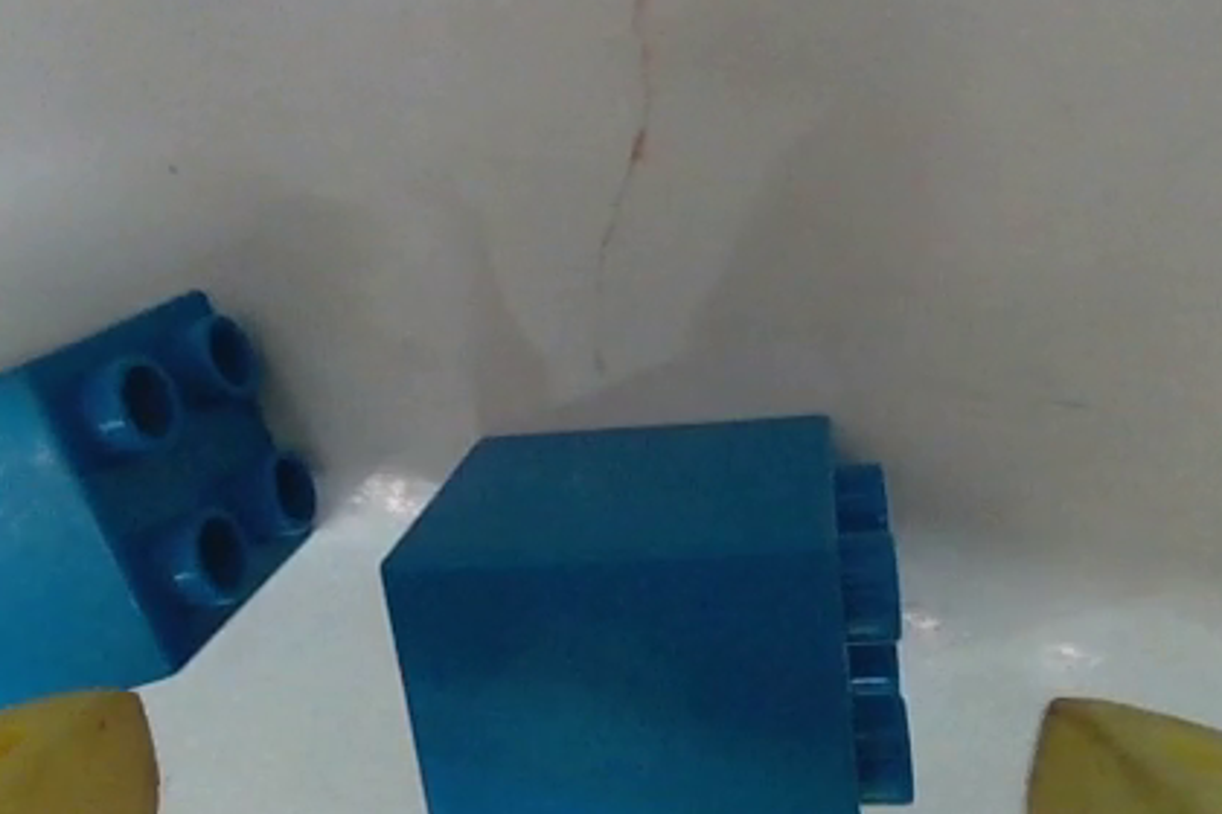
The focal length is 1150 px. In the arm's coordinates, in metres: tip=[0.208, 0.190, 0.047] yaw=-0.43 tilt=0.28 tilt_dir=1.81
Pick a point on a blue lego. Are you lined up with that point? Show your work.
Blue lego: pixel (647, 620)
Where the gripper would land: (600, 734)
Gap right in the picture ≈ 0.004 m
Gap up in the picture ≈ 0.012 m
Picture right, in the arm's axes = (cos(yaw), sin(yaw)) = (cos(-0.43), sin(-0.43)) = (0.909, -0.417)
Picture up, in the arm's axes = (-sin(yaw), cos(yaw)) = (0.417, 0.909)
Move = gap right * picture right + gap up * picture up = 0.004 * (0.909, -0.417) + 0.012 * (0.417, 0.909) = (0.009, 0.009) m
Goal = tip + move = (0.208, 0.190) + (0.009, 0.009) = (0.217, 0.199) m
Length of the move = sqrt(0.009^2 + 0.009^2) = 0.013 m
Lined up (within 0.02 m)? 0.013 < 0.02, so yes
